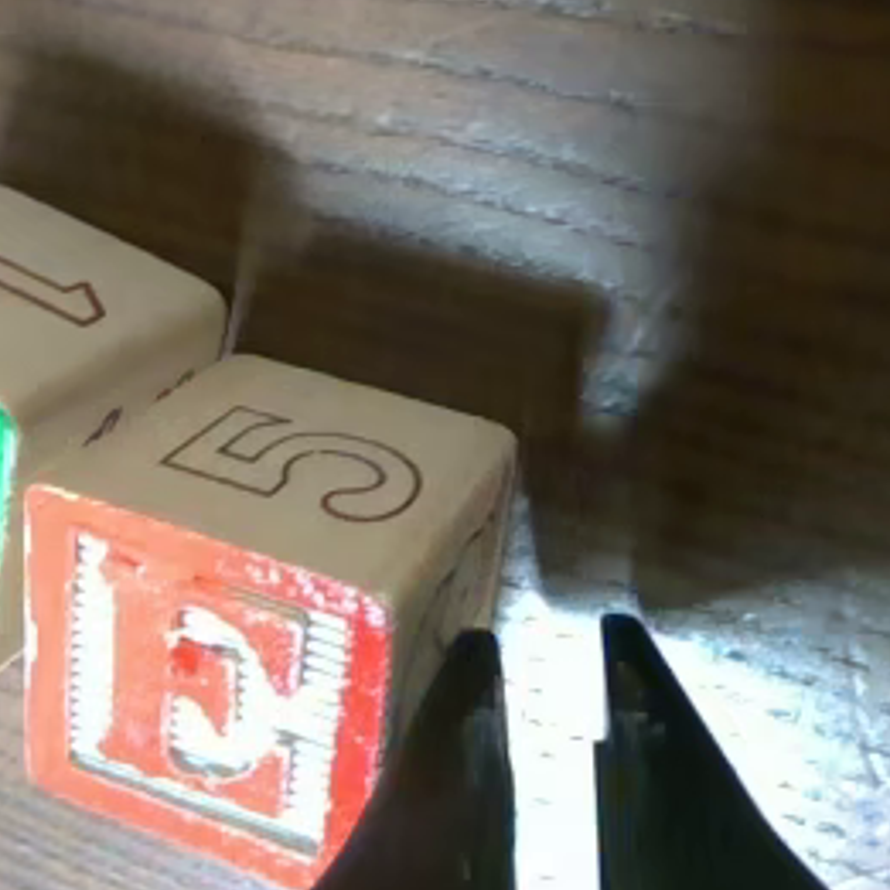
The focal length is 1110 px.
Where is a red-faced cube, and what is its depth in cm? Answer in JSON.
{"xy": [267, 537], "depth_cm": 8.0}
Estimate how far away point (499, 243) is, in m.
0.10
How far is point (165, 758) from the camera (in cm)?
8.7
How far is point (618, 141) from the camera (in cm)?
9.2
